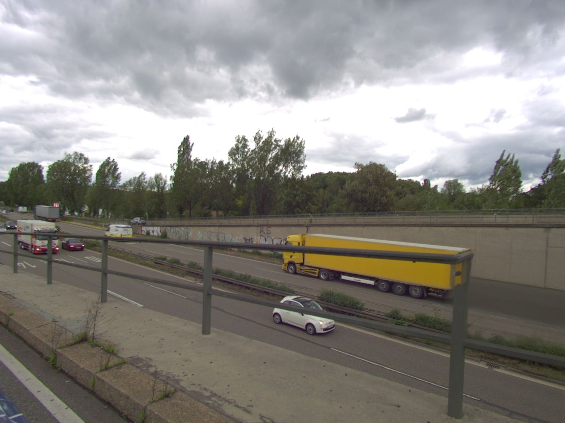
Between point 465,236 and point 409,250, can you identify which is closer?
point 409,250

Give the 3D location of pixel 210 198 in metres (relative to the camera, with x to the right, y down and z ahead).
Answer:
(-13.07, -2.33, 63.60)

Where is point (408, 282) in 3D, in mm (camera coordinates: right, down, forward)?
(9588, 5321, 27546)

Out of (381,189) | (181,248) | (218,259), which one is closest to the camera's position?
(218,259)

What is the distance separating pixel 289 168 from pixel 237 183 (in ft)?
39.7

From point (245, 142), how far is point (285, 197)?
689 inches

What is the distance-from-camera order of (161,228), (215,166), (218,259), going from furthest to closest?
(215,166) → (161,228) → (218,259)

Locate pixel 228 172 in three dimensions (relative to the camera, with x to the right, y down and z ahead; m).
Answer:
(-10.36, -7.33, 66.77)

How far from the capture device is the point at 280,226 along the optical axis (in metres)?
43.5

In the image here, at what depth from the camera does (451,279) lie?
25636 millimetres

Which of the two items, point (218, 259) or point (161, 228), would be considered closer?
point (218, 259)

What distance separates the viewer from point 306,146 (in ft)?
214

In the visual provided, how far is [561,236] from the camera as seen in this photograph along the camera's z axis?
26.9m

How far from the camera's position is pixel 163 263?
113 feet

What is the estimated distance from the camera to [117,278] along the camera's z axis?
29.6 meters

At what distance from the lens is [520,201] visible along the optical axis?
42546 mm

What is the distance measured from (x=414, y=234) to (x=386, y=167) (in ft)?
51.5

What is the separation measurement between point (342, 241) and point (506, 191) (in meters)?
20.0

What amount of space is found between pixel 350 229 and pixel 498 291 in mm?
13912

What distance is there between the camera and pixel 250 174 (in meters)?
64.9

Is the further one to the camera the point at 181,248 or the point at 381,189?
the point at 181,248

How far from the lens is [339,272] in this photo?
104 feet

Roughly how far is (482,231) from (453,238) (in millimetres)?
2269
